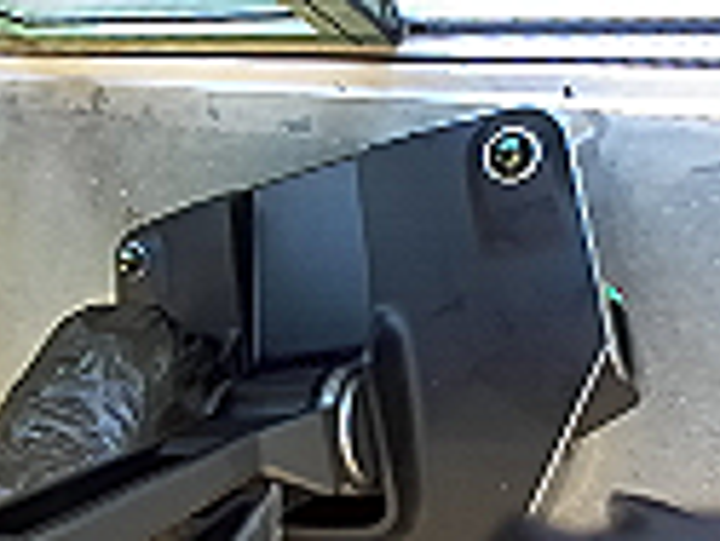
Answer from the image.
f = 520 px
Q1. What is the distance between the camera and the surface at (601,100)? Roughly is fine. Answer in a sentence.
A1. In camera coordinates, the surface at (601,100) has a depth of 0.71 metres.

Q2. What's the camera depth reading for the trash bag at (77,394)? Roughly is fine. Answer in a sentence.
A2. From the lens, the trash bag at (77,394) is about 0.47 metres away.

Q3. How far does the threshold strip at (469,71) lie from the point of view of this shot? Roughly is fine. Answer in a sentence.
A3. In camera coordinates, the threshold strip at (469,71) has a depth of 0.77 metres.

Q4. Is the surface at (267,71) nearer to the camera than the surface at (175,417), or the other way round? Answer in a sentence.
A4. Depth-wise, of the surface at (175,417) and the surface at (267,71), the nearer is the surface at (175,417).

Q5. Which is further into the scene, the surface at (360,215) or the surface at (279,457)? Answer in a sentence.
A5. Given the surface at (360,215) and the surface at (279,457), the farther one from the lens is the surface at (360,215).

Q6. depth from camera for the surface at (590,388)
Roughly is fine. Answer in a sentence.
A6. The range from the camera to the surface at (590,388) is 0.47 metres.

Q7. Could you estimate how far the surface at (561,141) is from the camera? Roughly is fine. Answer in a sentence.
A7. The distance from the camera to the surface at (561,141) is 0.49 metres.

